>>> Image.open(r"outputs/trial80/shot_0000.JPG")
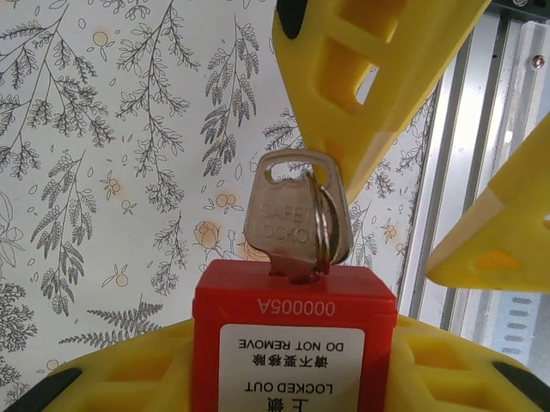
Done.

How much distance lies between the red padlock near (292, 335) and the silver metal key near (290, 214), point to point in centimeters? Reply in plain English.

~2.3 centimetres

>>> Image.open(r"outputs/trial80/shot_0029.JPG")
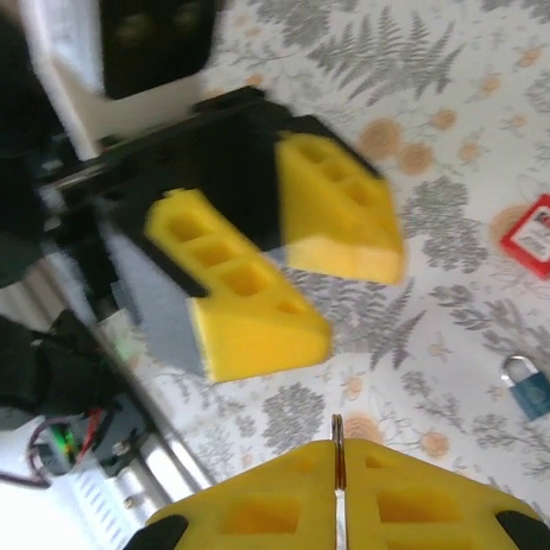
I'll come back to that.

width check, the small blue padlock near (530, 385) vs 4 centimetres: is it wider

No.

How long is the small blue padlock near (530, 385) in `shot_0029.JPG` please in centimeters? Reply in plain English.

Approximately 4.2 centimetres.

